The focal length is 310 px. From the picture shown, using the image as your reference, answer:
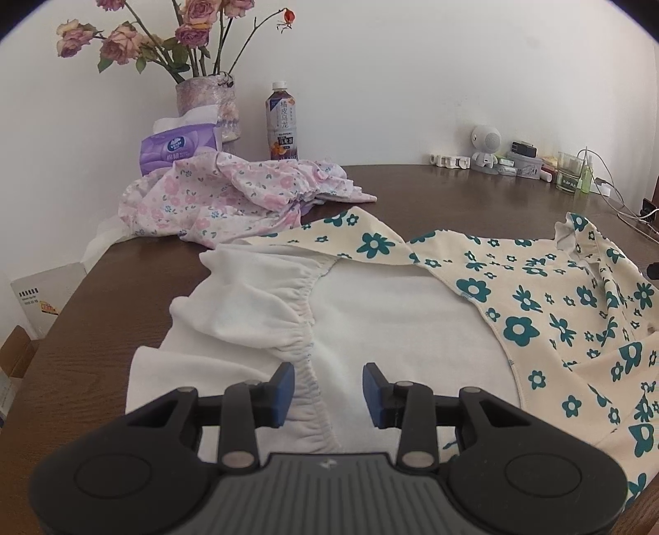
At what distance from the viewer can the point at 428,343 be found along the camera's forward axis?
209mm

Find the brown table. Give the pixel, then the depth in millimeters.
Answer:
[453, 194], 514 millimeters

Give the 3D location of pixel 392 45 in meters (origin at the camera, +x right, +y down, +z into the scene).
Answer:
(0.154, -0.608, 0.540)

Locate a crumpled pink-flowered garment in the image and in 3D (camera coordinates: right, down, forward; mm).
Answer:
[231,198], at (-137, -139, 397)

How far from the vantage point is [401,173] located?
622 millimetres

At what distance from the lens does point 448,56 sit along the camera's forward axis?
22.17 inches

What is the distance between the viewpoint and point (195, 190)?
406 millimetres

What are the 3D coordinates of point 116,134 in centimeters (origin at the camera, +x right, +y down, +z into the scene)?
(-52.2, -40.1, 53.7)

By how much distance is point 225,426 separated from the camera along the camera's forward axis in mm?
72

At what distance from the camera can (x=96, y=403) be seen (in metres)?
0.165

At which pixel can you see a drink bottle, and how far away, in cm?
(282, 122), 56.4 cm

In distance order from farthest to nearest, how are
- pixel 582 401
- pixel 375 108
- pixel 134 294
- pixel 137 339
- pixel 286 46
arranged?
pixel 375 108 → pixel 286 46 → pixel 134 294 → pixel 137 339 → pixel 582 401

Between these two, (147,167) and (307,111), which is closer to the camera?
(147,167)

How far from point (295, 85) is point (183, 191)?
0.399 m

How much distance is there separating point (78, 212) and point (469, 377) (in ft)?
3.103

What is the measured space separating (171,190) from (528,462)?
46.8cm

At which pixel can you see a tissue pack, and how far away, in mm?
[177, 150], 411 mm

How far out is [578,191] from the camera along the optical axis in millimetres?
666

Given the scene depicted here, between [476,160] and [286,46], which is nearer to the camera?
[286,46]

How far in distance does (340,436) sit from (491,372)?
11.1 cm

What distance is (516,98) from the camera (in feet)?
2.094
